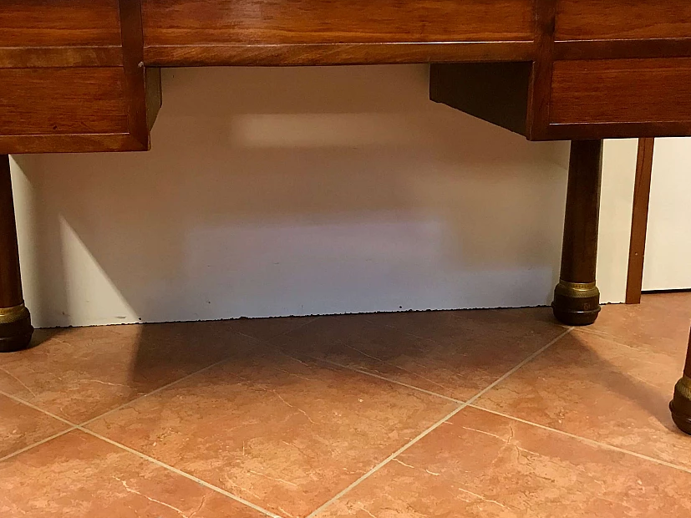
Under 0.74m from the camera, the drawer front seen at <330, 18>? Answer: no
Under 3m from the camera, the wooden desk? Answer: yes
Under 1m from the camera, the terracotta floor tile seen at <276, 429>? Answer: no
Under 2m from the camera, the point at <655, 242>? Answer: no
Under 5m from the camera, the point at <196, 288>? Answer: yes
